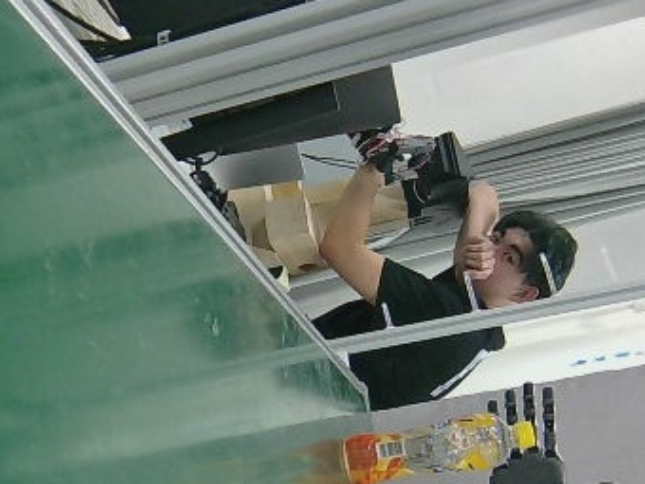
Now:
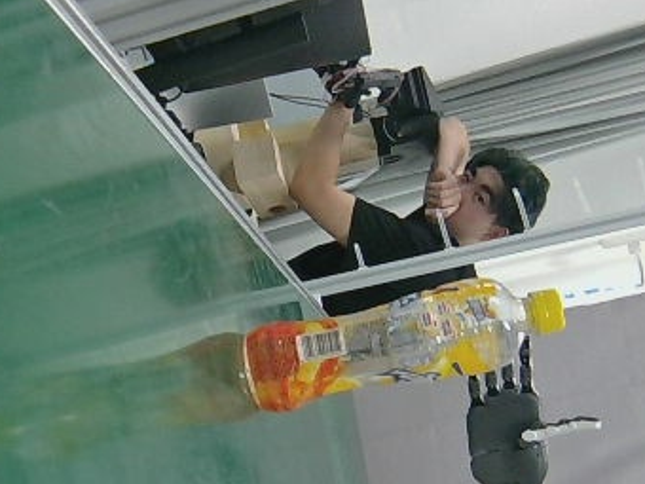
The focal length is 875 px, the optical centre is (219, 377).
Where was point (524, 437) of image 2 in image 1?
out of view
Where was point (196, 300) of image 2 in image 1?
[222, 355]
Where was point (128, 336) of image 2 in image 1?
[155, 388]
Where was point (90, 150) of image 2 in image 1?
[125, 210]
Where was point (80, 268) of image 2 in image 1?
[112, 322]
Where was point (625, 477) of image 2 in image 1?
out of view
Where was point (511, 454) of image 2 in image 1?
out of view
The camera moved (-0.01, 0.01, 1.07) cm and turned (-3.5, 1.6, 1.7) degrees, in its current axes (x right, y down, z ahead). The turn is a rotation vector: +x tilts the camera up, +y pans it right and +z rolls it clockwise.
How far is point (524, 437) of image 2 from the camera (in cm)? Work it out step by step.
In image 1: out of view, so can't triangulate
Depth by eye ~ 128.4 cm
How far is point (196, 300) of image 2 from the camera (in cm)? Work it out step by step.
In image 1: (222, 355)
Lens distortion: small
Corrected for the turn = (222, 355) rotated by (3.5, -1.6, -1.7) degrees = (196, 302)
Disparity in y = 302 - 300 = 2 px, too small to triangulate
Depth by eye ~ 52.1 cm
